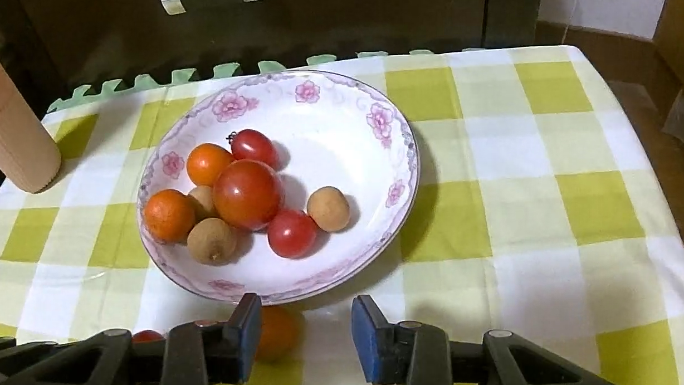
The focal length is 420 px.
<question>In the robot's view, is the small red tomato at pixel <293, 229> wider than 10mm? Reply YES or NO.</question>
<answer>YES.</answer>
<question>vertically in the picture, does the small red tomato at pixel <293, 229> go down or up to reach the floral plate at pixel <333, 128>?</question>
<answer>Up.</answer>
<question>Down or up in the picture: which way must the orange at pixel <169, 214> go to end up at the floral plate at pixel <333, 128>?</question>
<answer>Up.</answer>
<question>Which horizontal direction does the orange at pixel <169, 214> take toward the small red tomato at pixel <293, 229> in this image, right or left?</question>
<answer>Right.</answer>
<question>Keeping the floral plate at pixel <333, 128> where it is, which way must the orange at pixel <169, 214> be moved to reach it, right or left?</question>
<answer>Right.</answer>
